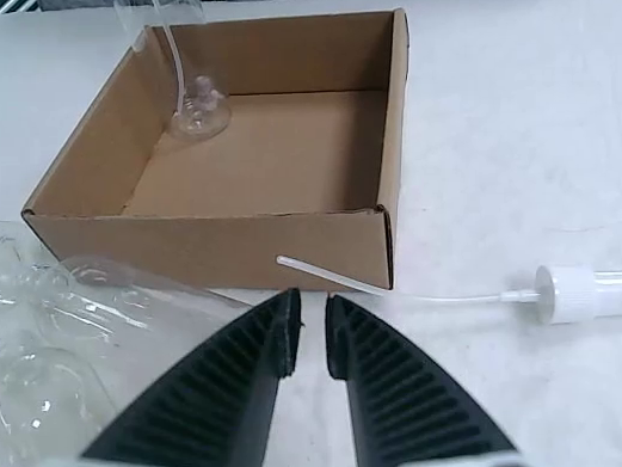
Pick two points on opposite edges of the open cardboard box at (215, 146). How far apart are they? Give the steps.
Physical size ≈ 14.7 cm
Opposite edges: (66, 143), (400, 151)
Size in pixels = √((400 - 66)² + (151 - 143)²) = 334 px
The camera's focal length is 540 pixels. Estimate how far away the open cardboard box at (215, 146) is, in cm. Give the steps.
Depth = focal length · physical size / size in pixels = 540 · 14.7 / 334 = 23.8 cm
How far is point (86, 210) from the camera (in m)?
0.25
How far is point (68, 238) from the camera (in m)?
0.23
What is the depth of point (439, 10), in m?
0.39
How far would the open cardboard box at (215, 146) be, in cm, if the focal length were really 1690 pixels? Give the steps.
Depth = focal length · physical size / size in pixels = 1690 · 14.7 / 334 = 74.4 cm
